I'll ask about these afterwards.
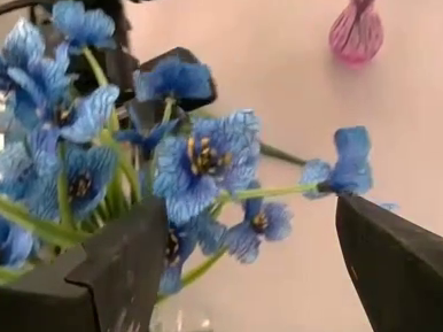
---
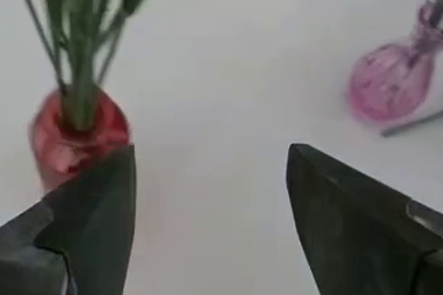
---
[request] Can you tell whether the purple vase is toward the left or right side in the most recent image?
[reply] right
